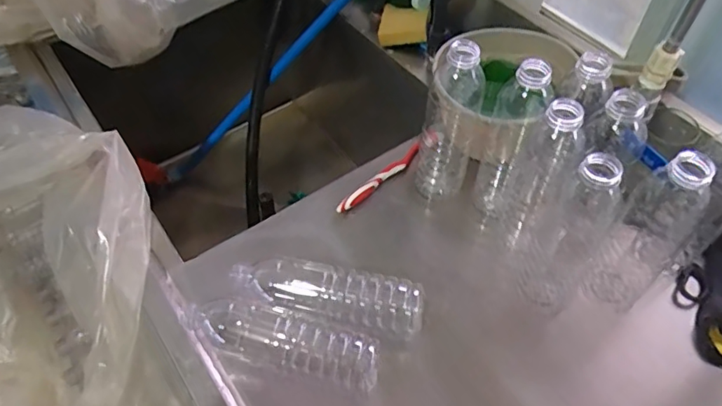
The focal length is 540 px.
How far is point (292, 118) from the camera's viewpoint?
4.336 ft

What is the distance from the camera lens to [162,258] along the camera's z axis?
2.107ft

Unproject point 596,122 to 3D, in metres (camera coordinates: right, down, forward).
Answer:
(0.230, -0.078, 0.524)

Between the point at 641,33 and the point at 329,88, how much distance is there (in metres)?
0.786

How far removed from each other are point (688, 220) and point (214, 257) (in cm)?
48.2

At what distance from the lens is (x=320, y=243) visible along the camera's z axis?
0.668 m

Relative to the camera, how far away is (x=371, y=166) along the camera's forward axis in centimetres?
70.1

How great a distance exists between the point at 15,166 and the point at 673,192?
0.782m

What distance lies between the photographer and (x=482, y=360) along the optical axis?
589mm

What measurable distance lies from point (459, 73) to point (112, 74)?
0.859 m

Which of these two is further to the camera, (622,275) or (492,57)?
(492,57)

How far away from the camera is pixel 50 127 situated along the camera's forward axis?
2.451 ft

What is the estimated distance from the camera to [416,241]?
27.24 inches

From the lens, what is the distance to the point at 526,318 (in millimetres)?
588

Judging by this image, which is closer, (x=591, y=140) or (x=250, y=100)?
(x=591, y=140)

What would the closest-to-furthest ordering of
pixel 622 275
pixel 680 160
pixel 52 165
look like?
pixel 680 160, pixel 622 275, pixel 52 165

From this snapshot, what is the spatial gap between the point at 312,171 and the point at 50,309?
66.3 cm

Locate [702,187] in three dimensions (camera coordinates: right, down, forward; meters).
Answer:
(0.281, -0.012, 0.441)

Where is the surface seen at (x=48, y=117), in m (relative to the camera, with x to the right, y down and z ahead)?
(-0.442, -0.121, 0.760)

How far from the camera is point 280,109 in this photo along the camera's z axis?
4.250ft

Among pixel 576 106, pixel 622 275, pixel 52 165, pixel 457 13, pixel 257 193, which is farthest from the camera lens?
pixel 257 193

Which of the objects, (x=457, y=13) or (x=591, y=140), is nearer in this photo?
(x=591, y=140)

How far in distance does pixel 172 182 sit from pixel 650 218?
3.253 feet
